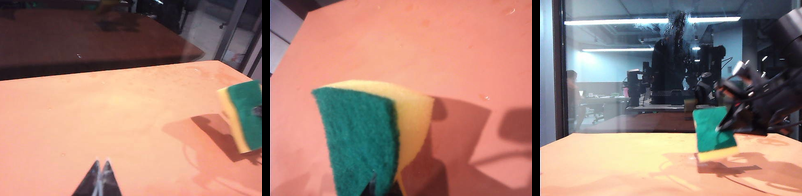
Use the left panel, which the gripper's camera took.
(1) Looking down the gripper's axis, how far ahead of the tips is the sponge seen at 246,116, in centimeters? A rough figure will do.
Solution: 19 centimeters in the pointing direction.
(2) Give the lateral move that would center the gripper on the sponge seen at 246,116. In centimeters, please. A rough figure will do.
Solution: Should be 19 centimeters to the right.
